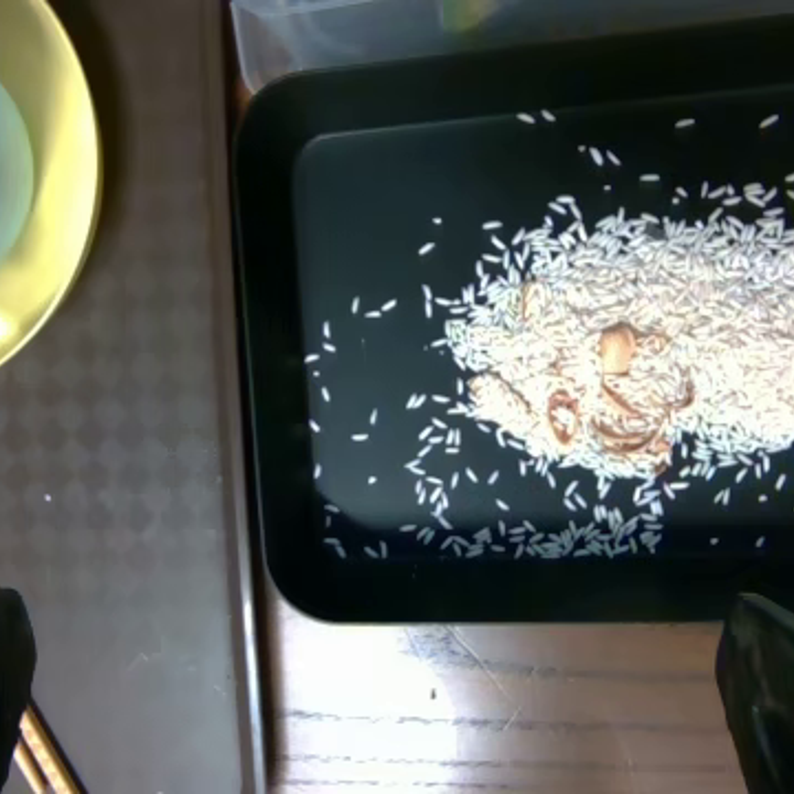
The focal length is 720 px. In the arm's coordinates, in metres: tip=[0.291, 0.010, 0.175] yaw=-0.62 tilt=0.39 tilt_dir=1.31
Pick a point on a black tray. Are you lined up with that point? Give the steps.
Black tray: pixel (307, 550)
Where the gripper would land: (436, 454)
Gap right in the picture ≈ -0.049 m
Gap up in the picture ≈ -0.038 m
Picture right, in the arm's axes = (cos(yaw), sin(yaw)) = (cos(-0.62), sin(-0.62)) = (0.814, -0.581)
Picture up, in the arm's axes = (-sin(yaw), cos(yaw)) = (0.581, 0.814)
Move = gap right × picture right + gap up × picture up = -0.049 × (0.814, -0.581) + (-0.038) × (0.581, 0.814) = (-0.062, -0.002) m
New position = tip + move = (0.291, 0.010) + (-0.062, -0.002) = (0.229, 0.008) m
Distance to move = √((-0.062)² + (-0.002)²) = 0.062 m
Lined up (within 0.02 m)? 0.062 ≥ 0.02, so no
